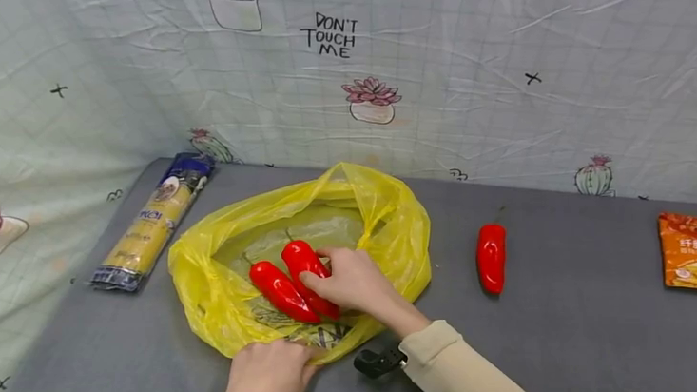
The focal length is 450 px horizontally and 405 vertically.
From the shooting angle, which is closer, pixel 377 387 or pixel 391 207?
pixel 377 387

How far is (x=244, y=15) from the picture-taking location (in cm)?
60.0

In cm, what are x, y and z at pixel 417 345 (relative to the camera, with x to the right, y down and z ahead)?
(6.9, 16.7, 43.1)

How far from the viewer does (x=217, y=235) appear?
1.941 feet

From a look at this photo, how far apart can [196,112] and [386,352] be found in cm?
50.4

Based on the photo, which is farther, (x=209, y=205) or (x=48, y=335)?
(x=209, y=205)

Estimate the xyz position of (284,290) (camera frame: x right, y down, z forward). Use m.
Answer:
(-0.084, 0.137, 0.584)

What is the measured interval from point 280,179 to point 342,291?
0.36 metres

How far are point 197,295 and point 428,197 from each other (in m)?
0.40

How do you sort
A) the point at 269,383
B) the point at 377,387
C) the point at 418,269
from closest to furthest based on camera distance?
the point at 269,383 < the point at 377,387 < the point at 418,269

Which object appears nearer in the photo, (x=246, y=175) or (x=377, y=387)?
(x=377, y=387)

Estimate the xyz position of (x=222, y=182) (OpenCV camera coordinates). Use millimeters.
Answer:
(-213, -24, 790)

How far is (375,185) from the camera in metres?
0.67

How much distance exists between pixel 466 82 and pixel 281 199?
0.32 m

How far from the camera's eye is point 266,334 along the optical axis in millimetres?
570

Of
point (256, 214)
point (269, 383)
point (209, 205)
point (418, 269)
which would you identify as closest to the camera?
point (269, 383)

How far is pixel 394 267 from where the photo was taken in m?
0.58

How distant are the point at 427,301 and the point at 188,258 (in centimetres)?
31.8

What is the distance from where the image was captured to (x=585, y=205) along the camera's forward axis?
0.73 m

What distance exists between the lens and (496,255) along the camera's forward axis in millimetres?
615

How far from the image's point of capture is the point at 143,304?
0.62 metres

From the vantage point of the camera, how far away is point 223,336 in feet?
1.74

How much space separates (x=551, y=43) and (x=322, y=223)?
1.343ft
